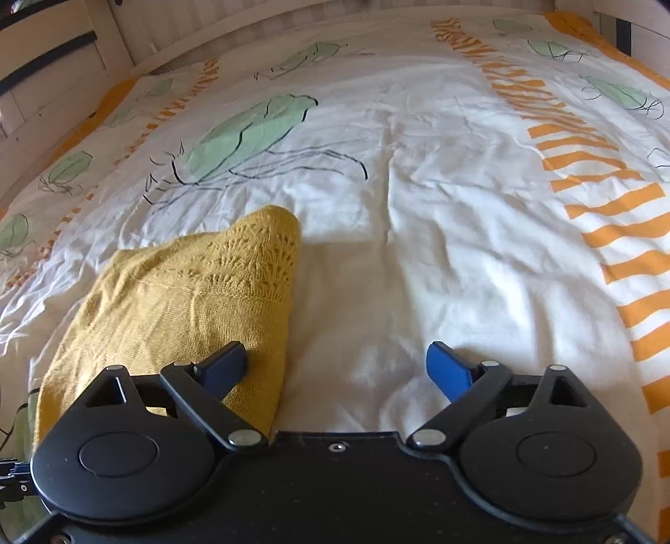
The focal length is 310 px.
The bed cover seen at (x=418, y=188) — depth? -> about 22.5 centimetres
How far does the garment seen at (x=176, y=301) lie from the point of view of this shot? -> about 15.8 centimetres
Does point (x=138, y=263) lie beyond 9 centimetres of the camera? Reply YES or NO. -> YES
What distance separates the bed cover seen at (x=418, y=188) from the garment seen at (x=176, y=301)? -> about 18.5 centimetres
